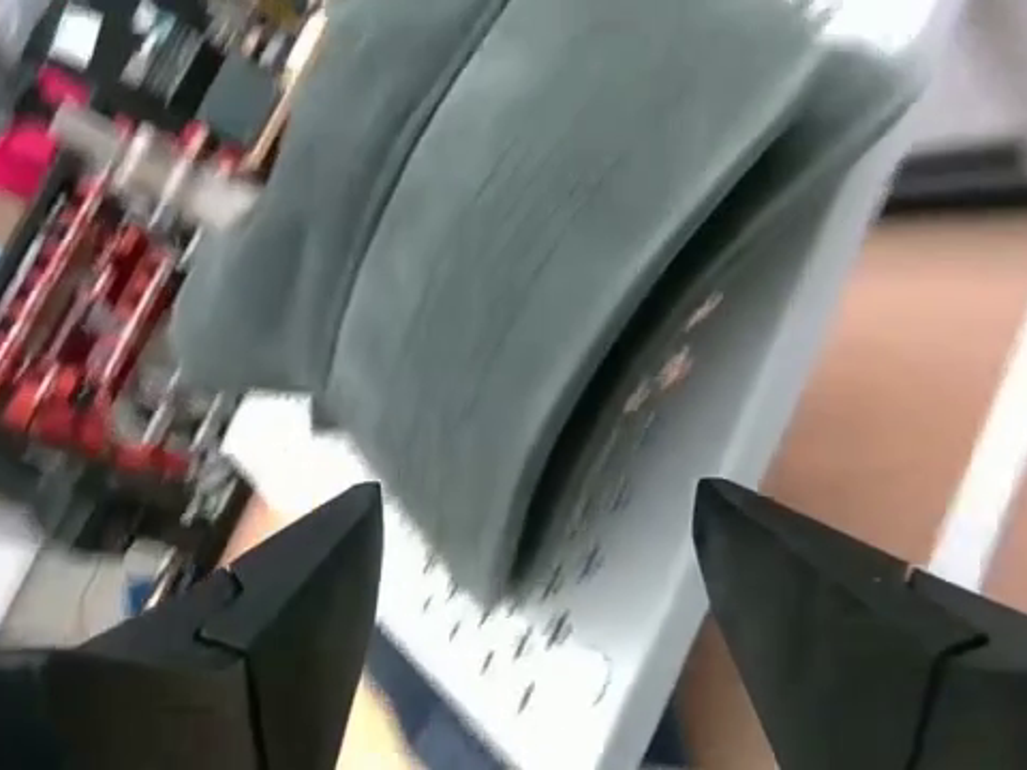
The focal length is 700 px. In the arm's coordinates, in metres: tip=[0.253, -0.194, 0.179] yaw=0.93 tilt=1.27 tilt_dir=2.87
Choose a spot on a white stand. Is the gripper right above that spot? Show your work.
White stand: pixel (655, 552)
Going straight down, the gripper lands at: (992, 736)
Offset right in the image ≈ -0.006 m
Offset up in the image ≈ 0.010 m
Image right, in the arm's axes = (cos(yaw), sin(yaw)) = (cos(0.93), sin(0.93)) = (0.598, 0.802)
Image up, in the arm's axes = (-sin(yaw), cos(yaw)) = (-0.802, 0.598)
Move = offset right × image right + offset up × image up = -0.006 × (0.598, 0.802) + 0.010 × (-0.802, 0.598) = (-0.012, 0.001) m
New position = tip + move = (0.253, -0.194) + (-0.012, 0.001) = (0.241, -0.193) m
Length of the move = √((-0.012)² + 0.001²) = 0.012 m
Lined up (within 0.02 m)? 0.012 < 0.02, so yes
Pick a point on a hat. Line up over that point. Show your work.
Hat: pixel (555, 255)
Going straight down, the gripper lands at: (992, 736)
Offset right in the image ≈ 0.011 m (measured parallel to the ground, though from here the point appears left of the landing spot)
Offset up in the image ≈ 0.054 m
Image right, in the arm's axes = (cos(yaw), sin(yaw)) = (cos(0.93), sin(0.93)) = (0.598, 0.802)
Image up, in the arm's axes = (-sin(yaw), cos(yaw)) = (-0.802, 0.598)
Move = offset right × image right + offset up × image up = 0.011 × (0.598, 0.802) + 0.054 × (-0.802, 0.598) = (-0.037, 0.041) m
New position = tip + move = (0.253, -0.194) + (-0.037, 0.041) = (0.216, -0.153) m
Length of the move = √((-0.037)² + 0.041²) = 0.055 m
Lined up already (within 0.02 m)? 0.055 ≥ 0.02, so no
